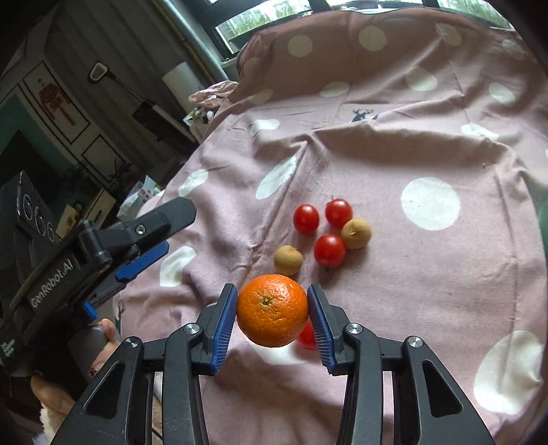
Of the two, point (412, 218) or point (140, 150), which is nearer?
point (412, 218)

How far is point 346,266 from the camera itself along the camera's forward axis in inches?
6.91

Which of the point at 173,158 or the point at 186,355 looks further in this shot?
the point at 173,158

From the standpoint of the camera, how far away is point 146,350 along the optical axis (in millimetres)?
64

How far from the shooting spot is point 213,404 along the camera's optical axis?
138 millimetres

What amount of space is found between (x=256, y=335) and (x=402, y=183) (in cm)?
20.7

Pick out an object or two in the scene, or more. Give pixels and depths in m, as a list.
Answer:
- orange (272, 310): 0.097 m

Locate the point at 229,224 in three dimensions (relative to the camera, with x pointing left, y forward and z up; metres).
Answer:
(0.049, 0.235, 0.012)

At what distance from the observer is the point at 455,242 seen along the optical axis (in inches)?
5.29

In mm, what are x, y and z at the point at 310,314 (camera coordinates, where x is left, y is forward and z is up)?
(-19, 103, -41)

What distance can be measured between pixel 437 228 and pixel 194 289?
25.2 centimetres

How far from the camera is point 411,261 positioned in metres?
0.150

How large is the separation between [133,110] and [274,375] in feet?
6.305

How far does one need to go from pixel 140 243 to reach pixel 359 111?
36.3 cm

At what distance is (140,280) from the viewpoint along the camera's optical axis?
27.8 centimetres

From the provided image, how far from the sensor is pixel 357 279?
16.4cm

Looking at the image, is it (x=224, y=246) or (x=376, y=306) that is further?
(x=224, y=246)

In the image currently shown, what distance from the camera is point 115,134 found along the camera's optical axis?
1.411 meters
